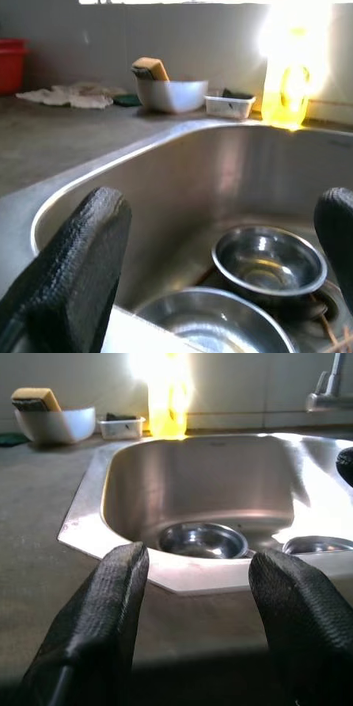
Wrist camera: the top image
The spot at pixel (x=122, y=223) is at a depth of 3.7 in.
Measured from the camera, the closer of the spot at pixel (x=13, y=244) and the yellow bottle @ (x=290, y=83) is the spot at pixel (x=13, y=244).
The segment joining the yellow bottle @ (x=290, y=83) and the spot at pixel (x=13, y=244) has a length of 17.6 in.
